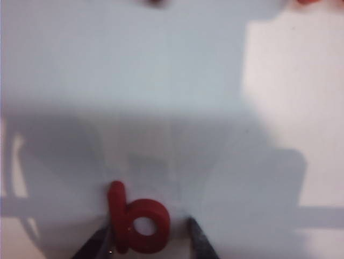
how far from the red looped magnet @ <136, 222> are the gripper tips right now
6 mm
